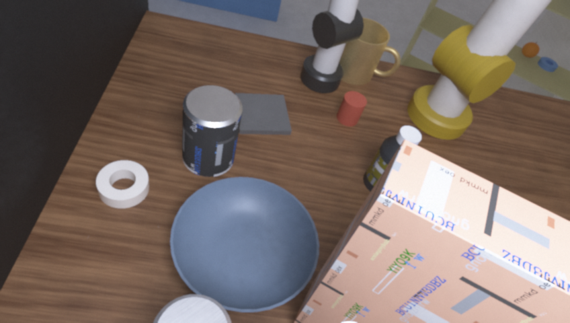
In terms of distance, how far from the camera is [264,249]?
522 mm

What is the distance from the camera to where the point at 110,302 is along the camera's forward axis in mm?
450

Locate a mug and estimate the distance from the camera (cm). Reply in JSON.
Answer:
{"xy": [367, 54], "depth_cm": 72.1}

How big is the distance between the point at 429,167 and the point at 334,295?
0.524 feet

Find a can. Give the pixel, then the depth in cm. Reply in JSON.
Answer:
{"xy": [210, 130], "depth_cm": 49.9}

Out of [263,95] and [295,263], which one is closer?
[295,263]

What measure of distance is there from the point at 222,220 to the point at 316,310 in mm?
180

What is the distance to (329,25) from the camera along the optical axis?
0.64m

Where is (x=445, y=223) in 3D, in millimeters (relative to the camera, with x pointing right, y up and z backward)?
(102, -39, -261)

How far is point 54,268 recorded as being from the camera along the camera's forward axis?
460 mm

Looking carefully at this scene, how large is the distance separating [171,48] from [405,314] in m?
0.59

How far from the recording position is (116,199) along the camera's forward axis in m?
0.51

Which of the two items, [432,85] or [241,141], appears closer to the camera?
[241,141]

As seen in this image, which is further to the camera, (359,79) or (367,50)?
(359,79)

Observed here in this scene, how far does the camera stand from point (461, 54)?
0.64m

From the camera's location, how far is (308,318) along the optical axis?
437mm

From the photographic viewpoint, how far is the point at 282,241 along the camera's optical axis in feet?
1.74

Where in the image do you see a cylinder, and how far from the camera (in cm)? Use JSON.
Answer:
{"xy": [351, 108], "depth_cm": 67.0}

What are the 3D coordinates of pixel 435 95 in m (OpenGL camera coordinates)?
(0.258, 0.112, -0.705)

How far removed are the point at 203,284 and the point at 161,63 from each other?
0.41m
